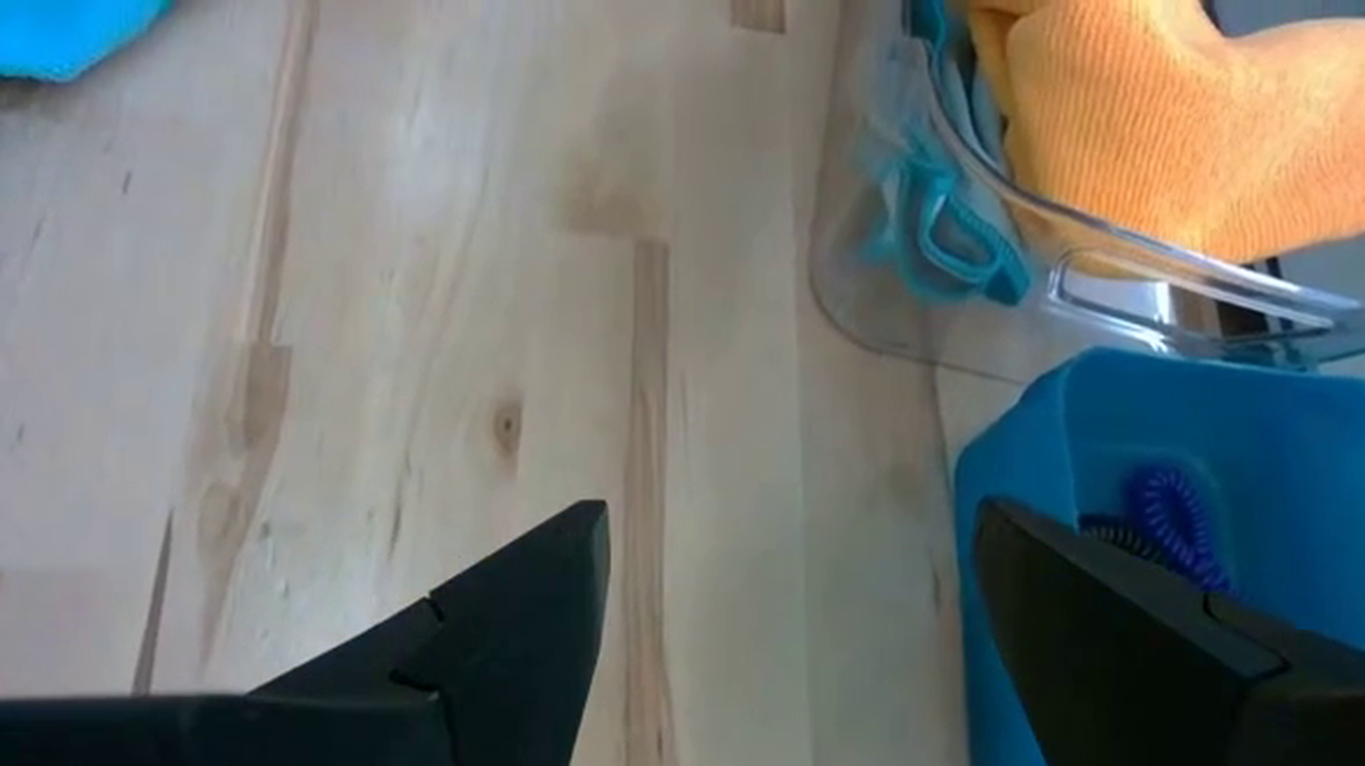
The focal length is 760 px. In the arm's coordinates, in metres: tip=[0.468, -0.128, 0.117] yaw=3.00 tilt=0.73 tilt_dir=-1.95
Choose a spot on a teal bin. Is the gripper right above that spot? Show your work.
Teal bin: pixel (1292, 443)
Going straight down, the gripper lands at: (684, 612)
Error right in the image: about 0.194 m
Error up in the image: about 0.055 m
Image right, in the arm's axes = (cos(yaw), sin(yaw)) = (cos(3.00), sin(3.00)) = (-0.990, 0.141)
Image up, in the arm's axes = (-sin(yaw), cos(yaw)) = (-0.141, -0.990)
Move = error right * image right + error up * image up = 0.194 * (-0.990, 0.141) + 0.055 * (-0.141, -0.990) = (-0.200, -0.027) m
New position = tip + move = (0.468, -0.128) + (-0.200, -0.027) = (0.268, -0.155) m
Distance to move = sqrt((-0.200)^2 + (-0.027)^2) = 0.202 m
Lined up (within 0.02 m)? 0.202 >= 0.02, so no
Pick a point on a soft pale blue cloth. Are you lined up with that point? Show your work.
Soft pale blue cloth: pixel (84, 38)
Going straight down, the gripper lands at: (684, 612)
Error right in the image: about -0.182 m
Error up in the image: about 0.153 m
Image right, in the arm's axes = (cos(yaw), sin(yaw)) = (cos(3.00), sin(3.00)) = (-0.990, 0.141)
Image up, in the arm's axes = (-sin(yaw), cos(yaw)) = (-0.141, -0.990)
Move = error right * image right + error up * image up = -0.182 * (-0.990, 0.141) + 0.153 * (-0.141, -0.990) = (0.159, -0.177) m
New position = tip + move = (0.468, -0.128) + (0.159, -0.177) = (0.627, -0.305) m
Distance to move = sqrt(0.159^2 + (-0.177)^2) = 0.238 m
Lined up (within 0.02 m)? 0.238 >= 0.02, so no
